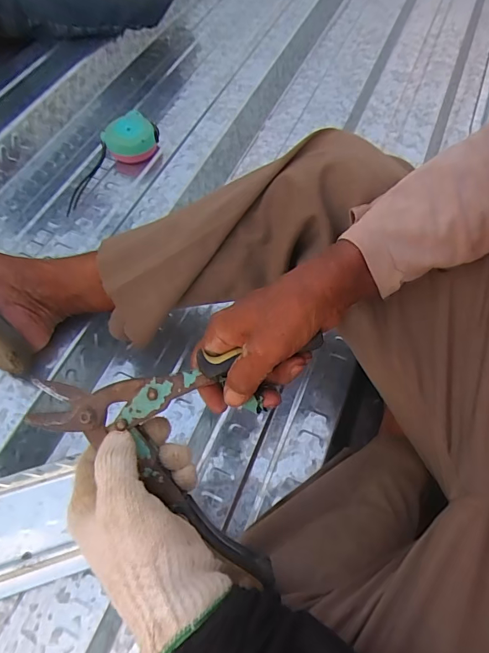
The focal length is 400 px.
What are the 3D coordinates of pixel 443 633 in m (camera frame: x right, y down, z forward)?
(0.131, 0.202, 0.264)

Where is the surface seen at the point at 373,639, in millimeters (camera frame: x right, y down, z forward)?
(87, 212, 272)

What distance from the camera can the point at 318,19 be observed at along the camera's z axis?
862 mm

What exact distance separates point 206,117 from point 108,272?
14.73 inches

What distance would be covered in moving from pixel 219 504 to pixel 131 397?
0.18m

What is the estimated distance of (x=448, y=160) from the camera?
1.055 ft

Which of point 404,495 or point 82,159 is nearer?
point 404,495

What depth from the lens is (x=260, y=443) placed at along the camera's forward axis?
1.488 ft

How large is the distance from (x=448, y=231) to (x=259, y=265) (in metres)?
0.18

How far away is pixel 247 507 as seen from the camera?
1.387 ft

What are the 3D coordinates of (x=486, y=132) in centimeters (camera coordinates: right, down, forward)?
(19.1, -15.3, 31.9)

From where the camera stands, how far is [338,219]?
0.36 metres

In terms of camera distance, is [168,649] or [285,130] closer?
[168,649]

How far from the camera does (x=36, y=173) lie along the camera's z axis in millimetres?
652

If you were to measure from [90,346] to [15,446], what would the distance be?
0.447 ft

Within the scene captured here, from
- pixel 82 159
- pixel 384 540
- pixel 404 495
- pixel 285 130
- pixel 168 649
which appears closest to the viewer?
pixel 168 649

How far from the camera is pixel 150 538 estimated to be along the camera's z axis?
251 millimetres

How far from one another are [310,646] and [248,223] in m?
0.34

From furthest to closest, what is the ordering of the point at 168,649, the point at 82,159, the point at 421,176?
the point at 82,159
the point at 421,176
the point at 168,649

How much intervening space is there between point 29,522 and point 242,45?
82.9 centimetres

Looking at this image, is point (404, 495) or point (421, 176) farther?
point (404, 495)

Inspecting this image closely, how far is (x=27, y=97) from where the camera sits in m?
0.65

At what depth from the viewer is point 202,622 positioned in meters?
0.24
